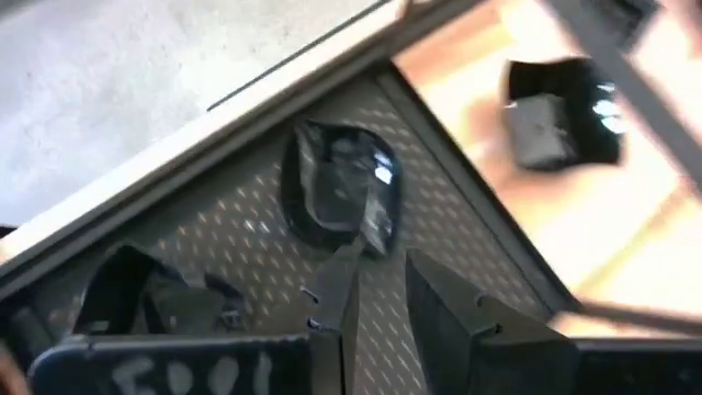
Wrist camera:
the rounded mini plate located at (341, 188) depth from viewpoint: 0.241m
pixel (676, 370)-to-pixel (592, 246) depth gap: 0.241m
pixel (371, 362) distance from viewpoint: 0.245m
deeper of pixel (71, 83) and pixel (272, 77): pixel (71, 83)
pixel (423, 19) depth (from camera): 0.279m
